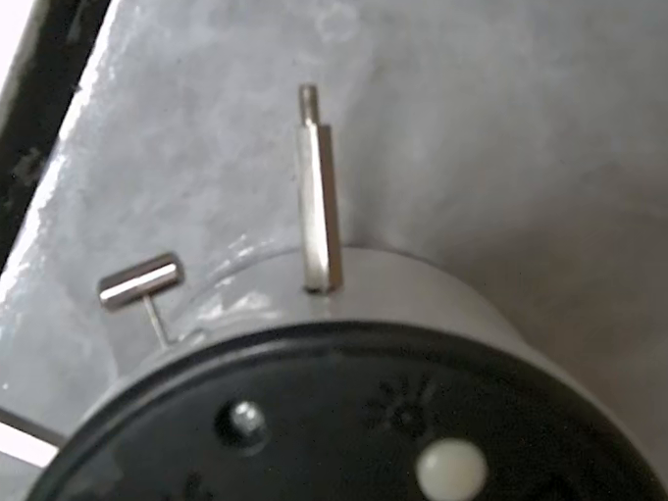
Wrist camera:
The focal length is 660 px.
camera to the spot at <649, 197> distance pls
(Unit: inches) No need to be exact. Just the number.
4

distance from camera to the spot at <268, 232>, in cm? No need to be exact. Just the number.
11

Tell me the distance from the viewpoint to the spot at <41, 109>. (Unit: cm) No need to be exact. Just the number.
11

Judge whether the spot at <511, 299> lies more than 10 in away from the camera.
No.

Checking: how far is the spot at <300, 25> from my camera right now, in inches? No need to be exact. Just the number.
4

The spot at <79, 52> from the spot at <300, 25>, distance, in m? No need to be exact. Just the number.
0.04

